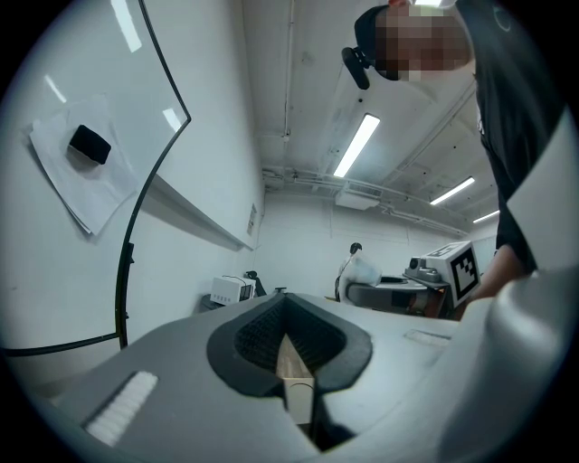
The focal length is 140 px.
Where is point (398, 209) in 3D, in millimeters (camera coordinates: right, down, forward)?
(3039, -586, 3137)

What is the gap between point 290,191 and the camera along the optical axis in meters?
3.49

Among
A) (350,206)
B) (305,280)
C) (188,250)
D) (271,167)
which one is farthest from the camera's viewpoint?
(350,206)

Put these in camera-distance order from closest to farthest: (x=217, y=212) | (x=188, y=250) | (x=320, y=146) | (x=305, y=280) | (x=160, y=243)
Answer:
(x=160, y=243)
(x=188, y=250)
(x=217, y=212)
(x=320, y=146)
(x=305, y=280)

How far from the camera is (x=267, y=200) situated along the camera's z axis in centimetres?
338.4

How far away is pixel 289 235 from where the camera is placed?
3.18 metres

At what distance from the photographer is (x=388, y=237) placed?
3364 millimetres

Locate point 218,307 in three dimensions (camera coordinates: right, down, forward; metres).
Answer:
(-0.622, 0.687, 1.053)

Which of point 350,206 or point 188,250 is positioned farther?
point 350,206

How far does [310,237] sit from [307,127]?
228.1 centimetres

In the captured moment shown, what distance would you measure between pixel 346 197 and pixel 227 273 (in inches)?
113.47

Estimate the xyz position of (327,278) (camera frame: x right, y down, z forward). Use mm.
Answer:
(895, 1093, 2973)

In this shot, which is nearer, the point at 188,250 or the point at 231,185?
the point at 188,250

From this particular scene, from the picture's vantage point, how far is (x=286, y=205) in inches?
133.21

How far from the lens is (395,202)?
3102mm

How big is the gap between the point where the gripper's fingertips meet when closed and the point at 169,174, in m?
0.86

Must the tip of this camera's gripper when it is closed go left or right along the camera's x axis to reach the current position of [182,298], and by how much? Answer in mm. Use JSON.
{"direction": "left", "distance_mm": 910}

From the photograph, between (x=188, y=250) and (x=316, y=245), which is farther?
(x=316, y=245)

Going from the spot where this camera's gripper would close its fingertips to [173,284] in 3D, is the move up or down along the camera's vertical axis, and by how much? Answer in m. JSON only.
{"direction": "down", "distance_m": 0.360}

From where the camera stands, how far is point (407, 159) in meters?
2.02

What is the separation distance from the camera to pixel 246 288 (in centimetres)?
130.6

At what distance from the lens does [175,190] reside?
632mm

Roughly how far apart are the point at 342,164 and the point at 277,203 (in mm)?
1845

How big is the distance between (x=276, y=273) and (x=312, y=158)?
2.55 meters

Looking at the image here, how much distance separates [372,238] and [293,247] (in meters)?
2.15

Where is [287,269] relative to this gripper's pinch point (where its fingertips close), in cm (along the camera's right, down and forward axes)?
(-2.5, 80.5, 285.9)

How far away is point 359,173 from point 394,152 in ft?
2.86
